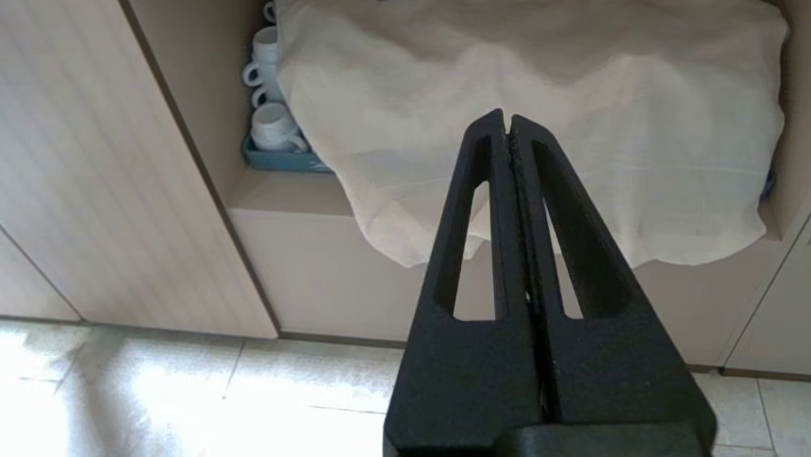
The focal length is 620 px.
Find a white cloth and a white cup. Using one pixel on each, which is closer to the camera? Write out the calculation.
White cloth: at (636, 64), depth ≈ 79.0 cm
White cup: at (275, 127), depth ≈ 93.3 cm
Comparison: 79.0 < 93.3
Answer: white cloth
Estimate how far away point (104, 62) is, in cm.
72.2
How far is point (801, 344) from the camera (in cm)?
100.9
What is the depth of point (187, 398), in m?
1.133
